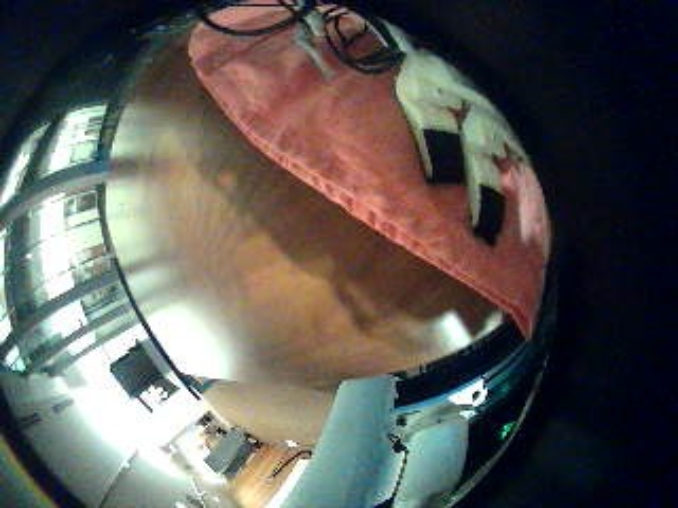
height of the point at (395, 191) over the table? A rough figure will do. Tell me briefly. Its height is 0 cm.
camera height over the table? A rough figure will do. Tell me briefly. It's 7 cm up.
